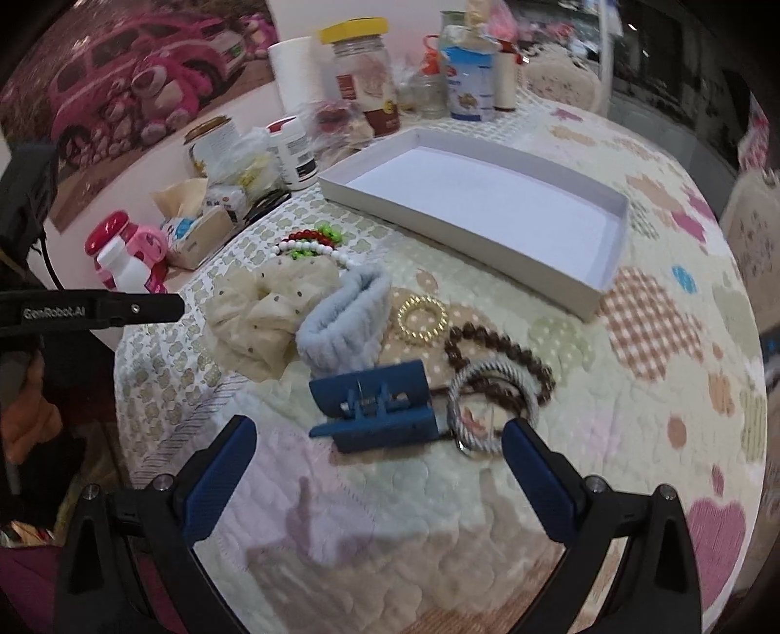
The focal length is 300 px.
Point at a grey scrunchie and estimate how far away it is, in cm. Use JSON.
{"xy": [340, 337], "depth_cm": 17.4}
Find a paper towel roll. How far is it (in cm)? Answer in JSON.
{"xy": [299, 82], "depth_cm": 37.8}
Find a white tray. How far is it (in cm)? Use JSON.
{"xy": [532, 219], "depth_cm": 26.9}
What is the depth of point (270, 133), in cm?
32.1
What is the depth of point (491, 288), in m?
0.23
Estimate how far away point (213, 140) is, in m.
0.31
